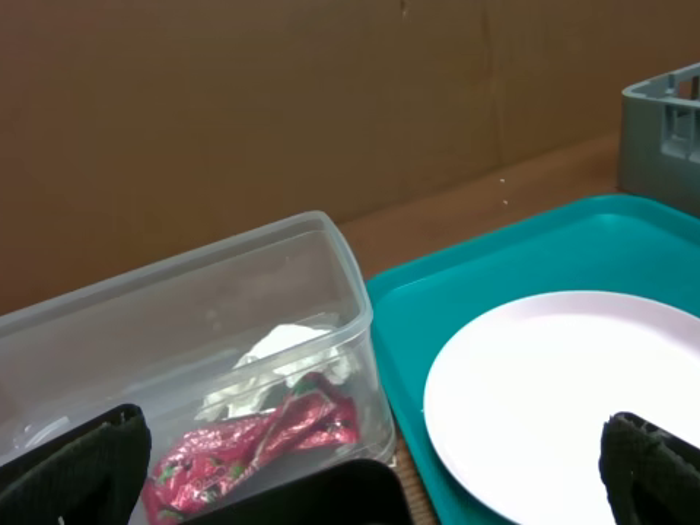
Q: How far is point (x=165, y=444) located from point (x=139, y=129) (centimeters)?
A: 37.4 cm
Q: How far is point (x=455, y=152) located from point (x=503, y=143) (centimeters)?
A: 7.0 cm
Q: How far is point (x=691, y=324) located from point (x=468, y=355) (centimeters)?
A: 14.0 cm
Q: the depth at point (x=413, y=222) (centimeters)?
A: 57.4 cm
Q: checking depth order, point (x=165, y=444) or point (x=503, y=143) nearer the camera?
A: Point (x=165, y=444)
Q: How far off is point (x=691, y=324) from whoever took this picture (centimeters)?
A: 28.0 cm
